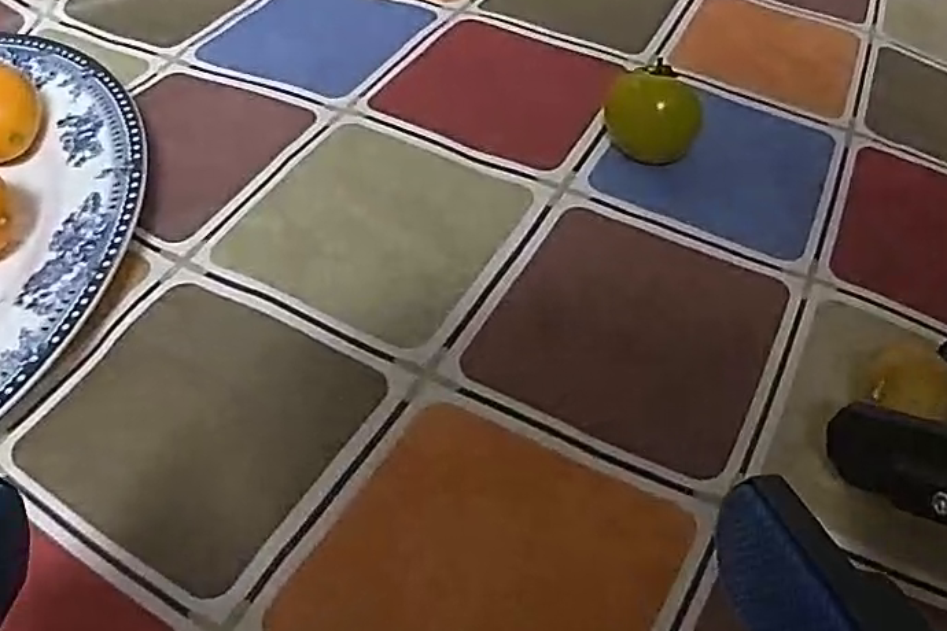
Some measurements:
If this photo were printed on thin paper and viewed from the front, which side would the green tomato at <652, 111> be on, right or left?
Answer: Right
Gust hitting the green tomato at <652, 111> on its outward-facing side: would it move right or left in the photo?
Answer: Left
